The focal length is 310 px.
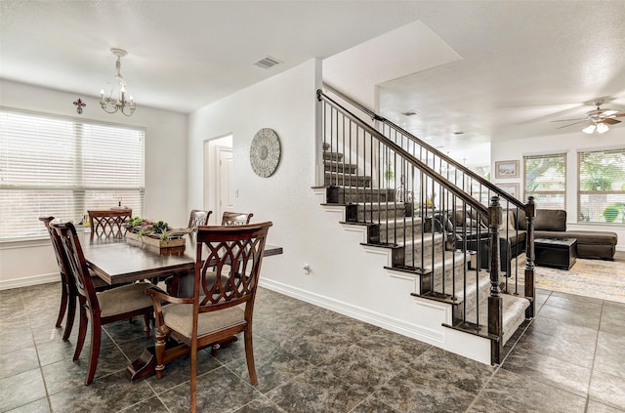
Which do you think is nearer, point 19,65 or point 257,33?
point 257,33

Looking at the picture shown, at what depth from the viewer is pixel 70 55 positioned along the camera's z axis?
335 centimetres

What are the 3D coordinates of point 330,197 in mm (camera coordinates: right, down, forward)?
(199, -97, 3400)

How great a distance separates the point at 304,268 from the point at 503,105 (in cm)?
452

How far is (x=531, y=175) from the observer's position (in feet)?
26.5

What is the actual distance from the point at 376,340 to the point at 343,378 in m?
0.66

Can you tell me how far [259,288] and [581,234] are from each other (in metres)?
6.35

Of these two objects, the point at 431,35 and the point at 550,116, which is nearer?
the point at 431,35

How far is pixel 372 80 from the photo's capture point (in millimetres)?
4418

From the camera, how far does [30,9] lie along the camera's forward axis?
2.53 m

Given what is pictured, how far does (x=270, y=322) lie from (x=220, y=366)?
83 cm

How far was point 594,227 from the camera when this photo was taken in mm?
7230

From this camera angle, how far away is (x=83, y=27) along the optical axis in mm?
2814

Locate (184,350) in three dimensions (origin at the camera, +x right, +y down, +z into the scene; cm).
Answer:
(-89, 99, 213)

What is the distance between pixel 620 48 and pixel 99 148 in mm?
6816

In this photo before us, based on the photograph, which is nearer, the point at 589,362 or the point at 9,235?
the point at 589,362

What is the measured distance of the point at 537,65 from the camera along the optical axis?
3.73 metres

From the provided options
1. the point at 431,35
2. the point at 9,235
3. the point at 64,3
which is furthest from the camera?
the point at 9,235

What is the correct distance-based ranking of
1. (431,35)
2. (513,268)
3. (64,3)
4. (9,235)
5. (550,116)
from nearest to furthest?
(64,3)
(431,35)
(9,235)
(513,268)
(550,116)

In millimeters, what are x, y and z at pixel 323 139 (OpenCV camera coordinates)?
(135, -811, 3723)

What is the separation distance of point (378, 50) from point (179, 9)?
224 cm

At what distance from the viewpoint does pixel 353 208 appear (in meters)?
3.22

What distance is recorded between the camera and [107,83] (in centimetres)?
419
